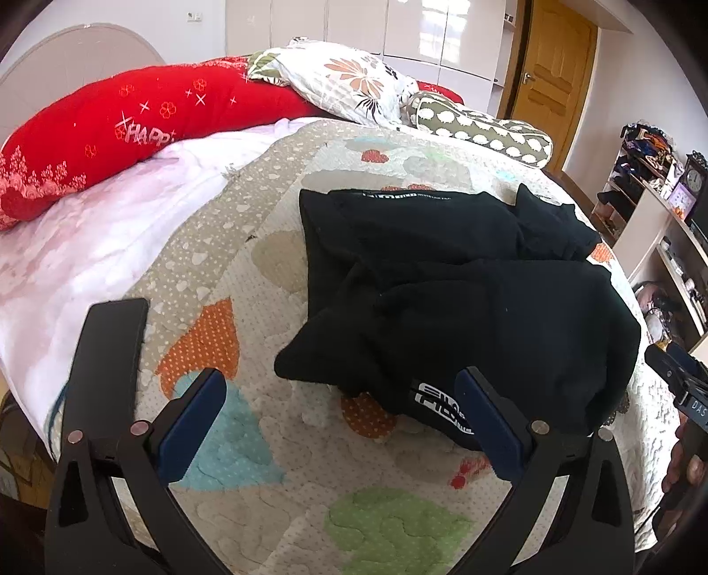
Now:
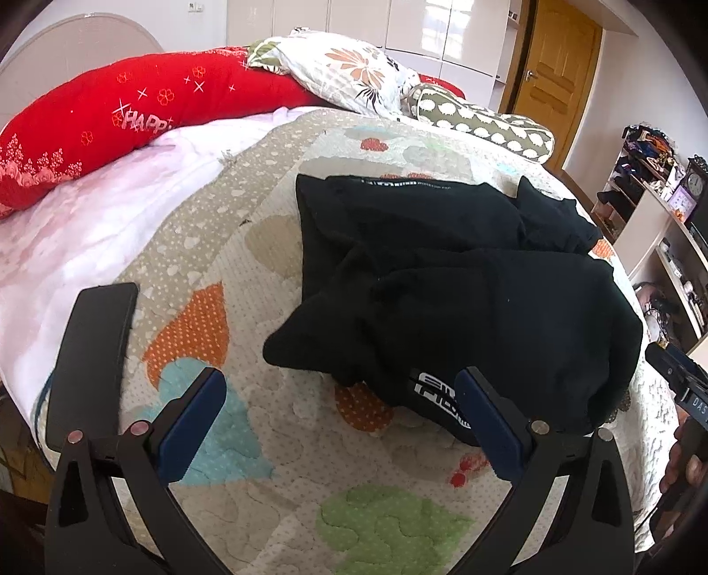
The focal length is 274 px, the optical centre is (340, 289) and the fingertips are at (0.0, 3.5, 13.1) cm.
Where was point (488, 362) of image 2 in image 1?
[488, 367]
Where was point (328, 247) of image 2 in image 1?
[331, 262]
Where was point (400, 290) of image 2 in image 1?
[401, 305]
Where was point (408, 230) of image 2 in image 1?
[409, 244]
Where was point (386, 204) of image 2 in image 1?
[388, 217]
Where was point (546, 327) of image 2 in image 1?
[544, 335]
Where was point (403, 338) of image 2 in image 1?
[405, 351]
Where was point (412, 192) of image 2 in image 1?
[412, 204]
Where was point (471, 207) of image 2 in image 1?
[471, 217]
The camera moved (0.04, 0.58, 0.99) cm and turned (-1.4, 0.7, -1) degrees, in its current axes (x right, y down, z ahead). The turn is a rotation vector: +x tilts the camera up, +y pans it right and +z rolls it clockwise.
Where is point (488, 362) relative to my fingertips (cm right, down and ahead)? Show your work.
In image 1: (488, 367)
Lens distortion: too large to triangulate
Depth by eye: about 16.0 cm
Right of the camera: about 10.0 cm
Down from the camera: about 4.9 cm
From the fingertips = (right, down, depth) - fingertips = (10.0, 4.9, 16.0) - (0.0, 3.5, 13.1) = (10.0, 1.4, 2.9) cm
Between the fingers? no
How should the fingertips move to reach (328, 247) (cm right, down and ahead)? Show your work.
In image 1: (331, 262)
Lens distortion: small
Without the rotation = (331, 262) rotated by (1.4, -0.7, 1) degrees = (328, 255)
Parallax in y = 255 - 247 = 8 px, too small to triangulate
Depth by eye: about 23.2 cm
Right of the camera = (x - centre x) * depth / focal length = (328 - 340) * 23.2 / 274 = -1.0 cm
Down from the camera = (y - centre y) * depth / focal length = (247 - 289) * 23.2 / 274 = -3.6 cm
From the fingertips = (right, down, depth) - fingertips = (-1.0, -3.6, 23.2) - (0.0, 3.5, 13.1) = (-1.0, -7.1, 10.1) cm
Between the fingers? no
